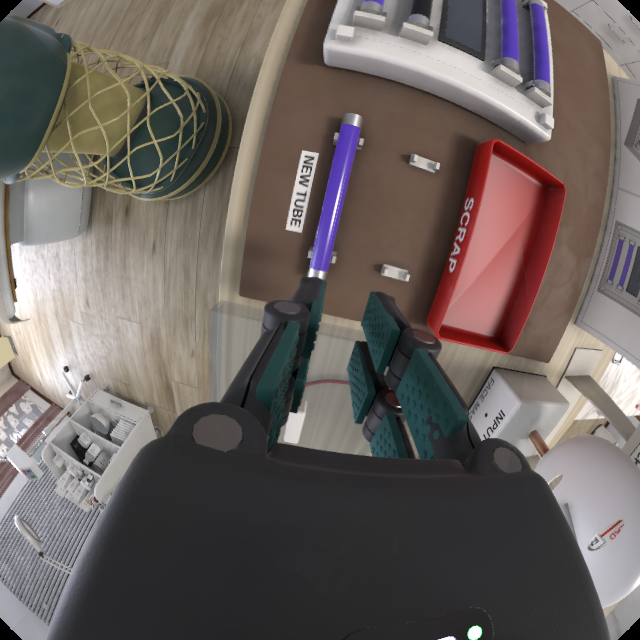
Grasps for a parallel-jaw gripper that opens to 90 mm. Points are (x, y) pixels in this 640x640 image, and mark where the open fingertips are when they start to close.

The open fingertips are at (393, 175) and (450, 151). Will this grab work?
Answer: Yes

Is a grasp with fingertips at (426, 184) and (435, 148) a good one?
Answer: Yes

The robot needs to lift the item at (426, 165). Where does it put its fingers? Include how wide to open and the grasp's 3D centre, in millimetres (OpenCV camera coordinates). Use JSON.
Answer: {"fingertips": [[397, 168], [446, 159]], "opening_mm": 47, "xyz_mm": [86, -130, 181]}

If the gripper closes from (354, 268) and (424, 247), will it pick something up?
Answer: No

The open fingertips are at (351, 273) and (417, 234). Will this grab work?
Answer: No

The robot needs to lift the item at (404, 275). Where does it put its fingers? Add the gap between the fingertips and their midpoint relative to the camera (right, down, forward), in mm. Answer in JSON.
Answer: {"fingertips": [[381, 244], [406, 298]], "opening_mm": 54, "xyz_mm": [65, -42, 222]}

